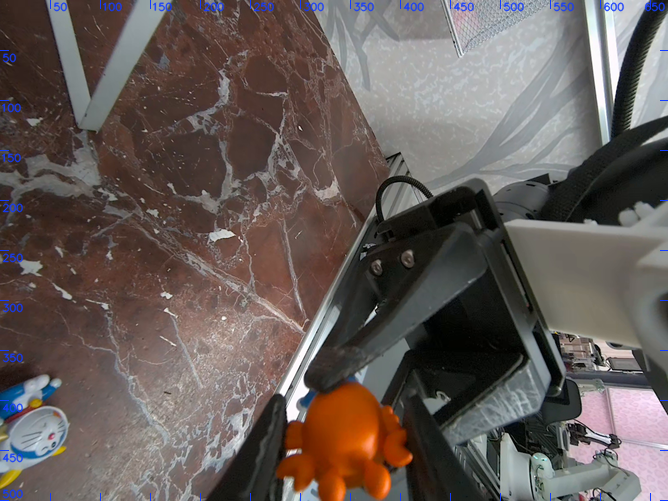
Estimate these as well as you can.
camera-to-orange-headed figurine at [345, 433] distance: 8.0 cm
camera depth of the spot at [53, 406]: 19.0 cm
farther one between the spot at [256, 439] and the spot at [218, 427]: the spot at [218, 427]
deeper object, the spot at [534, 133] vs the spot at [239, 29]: the spot at [534, 133]
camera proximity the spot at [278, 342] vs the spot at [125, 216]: the spot at [125, 216]
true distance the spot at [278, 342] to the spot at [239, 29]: 36.3 cm
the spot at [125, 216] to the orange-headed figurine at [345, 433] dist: 24.2 cm
